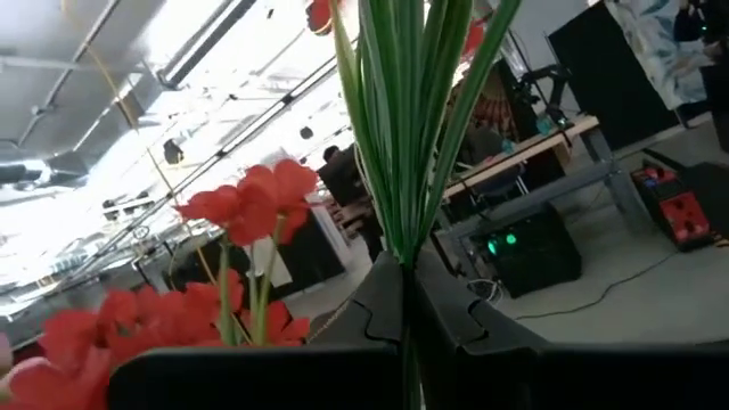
**Question:** What distance is point (489,148) from the camera at?
**Answer:** 3.05 metres

**Question:** What distance is point (543,275) from the camera at?
**Answer:** 2.31 metres

**Question:** What distance is point (527,247) from the camera at?
**Answer:** 2.33 metres

**Question:** What distance is point (138,93) from the camera at?
**Answer:** 3.47 metres

**Question:** What distance is point (57,64) from the camera at?
**Answer:** 2.98 metres

**Question:** What distance is point (48,265) from the camera at?
**Answer:** 3.53 metres

**Question:** Checking: how far is point (489,148) from point (48,265)?
**Answer:** 4.28 metres

